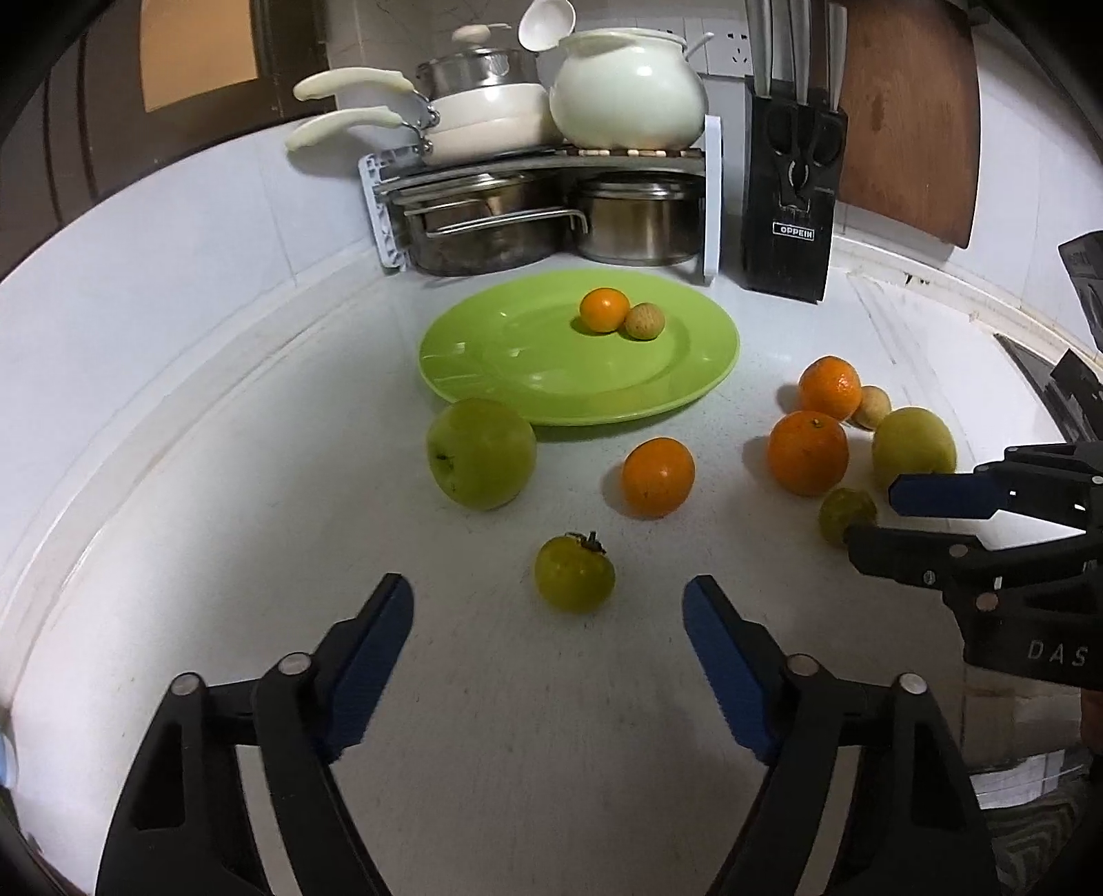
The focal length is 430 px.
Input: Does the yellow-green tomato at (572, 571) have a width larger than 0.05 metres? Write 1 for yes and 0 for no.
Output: 0
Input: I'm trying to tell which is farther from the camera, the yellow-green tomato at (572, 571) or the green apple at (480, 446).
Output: the green apple
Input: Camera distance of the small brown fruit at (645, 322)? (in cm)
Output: about 27.3 centimetres
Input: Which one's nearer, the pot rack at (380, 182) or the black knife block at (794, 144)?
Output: the black knife block
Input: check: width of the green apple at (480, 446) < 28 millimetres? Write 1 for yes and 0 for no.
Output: 0
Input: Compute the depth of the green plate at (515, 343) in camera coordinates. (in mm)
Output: about 300 millimetres
